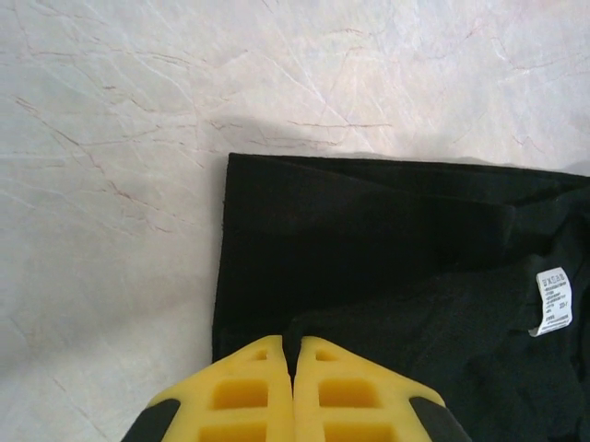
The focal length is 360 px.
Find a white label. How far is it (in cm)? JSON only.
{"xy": [554, 283], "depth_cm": 15.5}
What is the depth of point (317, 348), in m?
0.083
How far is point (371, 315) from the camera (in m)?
0.125
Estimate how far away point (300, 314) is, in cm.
12.5
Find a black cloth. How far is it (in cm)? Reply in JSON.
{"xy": [407, 262], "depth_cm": 14.7}
